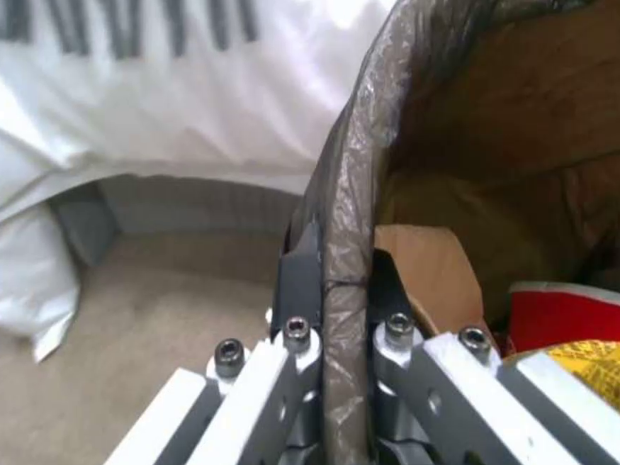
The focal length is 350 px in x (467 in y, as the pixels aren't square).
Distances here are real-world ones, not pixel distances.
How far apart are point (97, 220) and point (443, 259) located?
0.73 meters

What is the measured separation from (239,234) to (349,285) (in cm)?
70.5

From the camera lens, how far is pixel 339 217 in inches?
4.32

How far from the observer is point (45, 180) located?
0.56 metres

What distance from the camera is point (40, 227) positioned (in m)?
0.60

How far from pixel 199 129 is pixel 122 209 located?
13.87 inches

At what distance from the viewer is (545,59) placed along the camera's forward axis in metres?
0.17

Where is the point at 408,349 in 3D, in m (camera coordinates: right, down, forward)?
(0.027, 0.024, 0.097)

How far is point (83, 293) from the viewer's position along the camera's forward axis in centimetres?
70.3

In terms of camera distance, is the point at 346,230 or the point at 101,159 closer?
the point at 346,230

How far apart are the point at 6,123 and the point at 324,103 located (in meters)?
0.47

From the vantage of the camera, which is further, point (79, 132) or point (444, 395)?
point (79, 132)

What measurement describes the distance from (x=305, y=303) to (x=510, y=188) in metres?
0.20

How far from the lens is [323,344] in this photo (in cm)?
10.1

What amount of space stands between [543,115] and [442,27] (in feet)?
0.36

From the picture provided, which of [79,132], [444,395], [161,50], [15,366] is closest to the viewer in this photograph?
[444,395]

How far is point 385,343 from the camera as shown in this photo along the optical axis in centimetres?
9.9

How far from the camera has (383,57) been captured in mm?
119

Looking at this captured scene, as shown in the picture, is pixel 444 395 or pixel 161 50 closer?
pixel 444 395

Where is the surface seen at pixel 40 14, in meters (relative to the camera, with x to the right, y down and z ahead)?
(-0.352, -0.213, 0.432)

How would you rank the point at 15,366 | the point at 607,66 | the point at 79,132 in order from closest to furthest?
the point at 607,66, the point at 79,132, the point at 15,366

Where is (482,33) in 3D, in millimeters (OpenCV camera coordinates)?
(73, -63, 148)

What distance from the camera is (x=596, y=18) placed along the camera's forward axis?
154 mm
